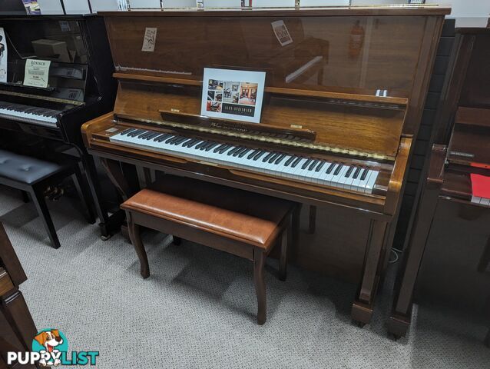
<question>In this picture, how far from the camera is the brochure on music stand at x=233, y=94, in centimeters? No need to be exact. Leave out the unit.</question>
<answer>199</answer>
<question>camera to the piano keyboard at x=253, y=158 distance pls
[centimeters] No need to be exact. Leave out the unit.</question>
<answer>189</answer>
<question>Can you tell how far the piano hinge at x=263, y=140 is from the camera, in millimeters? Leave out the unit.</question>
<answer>1949</answer>
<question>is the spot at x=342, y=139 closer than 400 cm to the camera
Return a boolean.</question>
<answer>True</answer>
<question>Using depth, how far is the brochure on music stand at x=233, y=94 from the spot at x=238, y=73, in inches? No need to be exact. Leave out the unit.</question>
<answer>4</answer>
